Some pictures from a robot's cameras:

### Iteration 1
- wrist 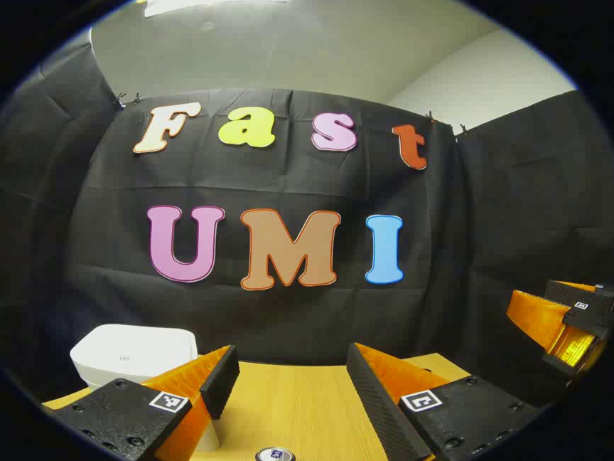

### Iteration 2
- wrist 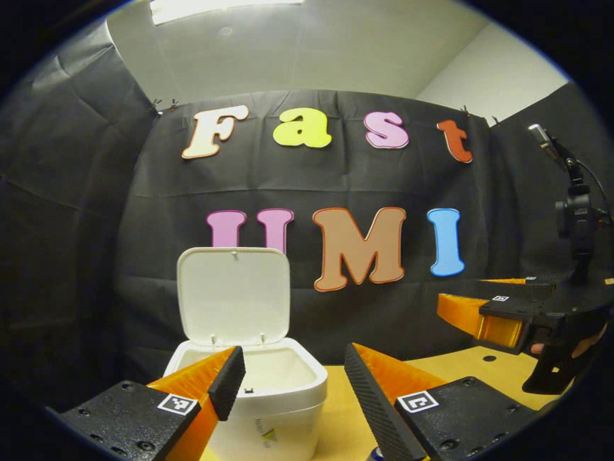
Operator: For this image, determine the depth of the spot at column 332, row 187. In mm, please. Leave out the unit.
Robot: 776
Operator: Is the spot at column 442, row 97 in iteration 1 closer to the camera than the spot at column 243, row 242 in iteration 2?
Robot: No
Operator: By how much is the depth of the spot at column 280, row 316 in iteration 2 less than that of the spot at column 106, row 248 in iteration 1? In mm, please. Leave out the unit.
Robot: 240
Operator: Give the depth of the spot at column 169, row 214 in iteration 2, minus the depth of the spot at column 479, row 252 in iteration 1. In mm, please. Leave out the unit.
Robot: 119
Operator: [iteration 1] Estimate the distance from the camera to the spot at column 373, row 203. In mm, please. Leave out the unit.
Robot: 788
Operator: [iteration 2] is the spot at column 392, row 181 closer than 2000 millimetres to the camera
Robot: Yes
